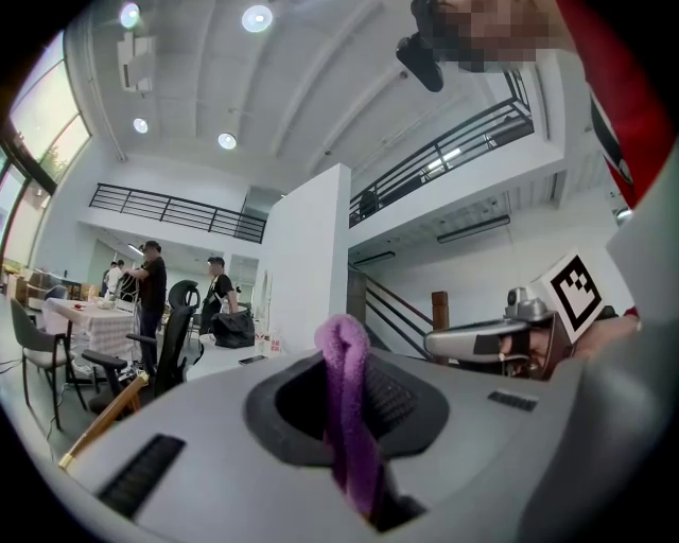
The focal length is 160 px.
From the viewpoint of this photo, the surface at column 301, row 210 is 4.6 feet away.
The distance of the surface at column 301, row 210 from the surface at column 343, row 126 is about 12.5 feet.
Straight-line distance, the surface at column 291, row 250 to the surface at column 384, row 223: 5.1 feet.
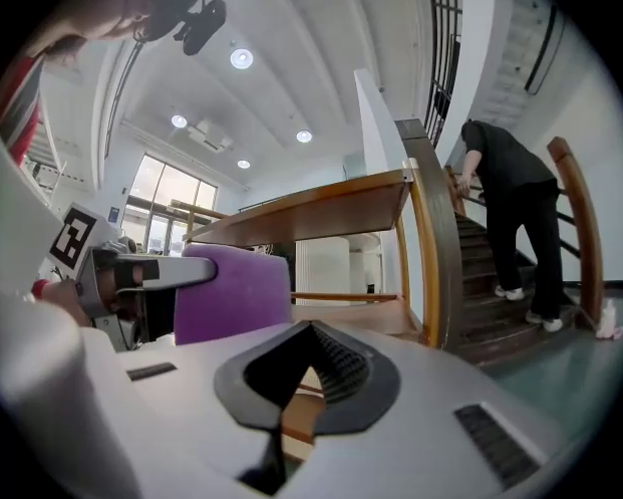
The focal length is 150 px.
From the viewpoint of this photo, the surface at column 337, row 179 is 16.0 feet away.
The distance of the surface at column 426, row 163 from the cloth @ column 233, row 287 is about 2.5 feet.
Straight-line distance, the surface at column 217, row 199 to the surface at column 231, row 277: 22.4 feet.
